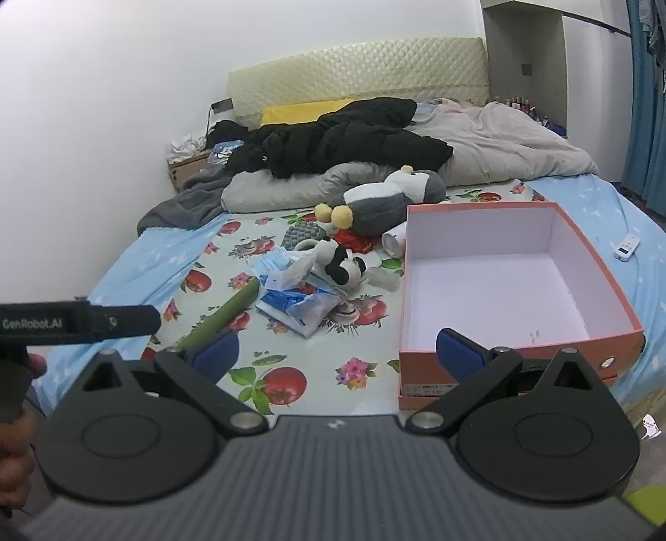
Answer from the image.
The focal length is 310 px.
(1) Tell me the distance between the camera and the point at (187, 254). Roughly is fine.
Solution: Its depth is about 0.80 m.
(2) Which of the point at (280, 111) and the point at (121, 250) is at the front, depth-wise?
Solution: I'd say the point at (121, 250).
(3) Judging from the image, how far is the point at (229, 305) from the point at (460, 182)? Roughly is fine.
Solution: Straight line: 0.71 m.
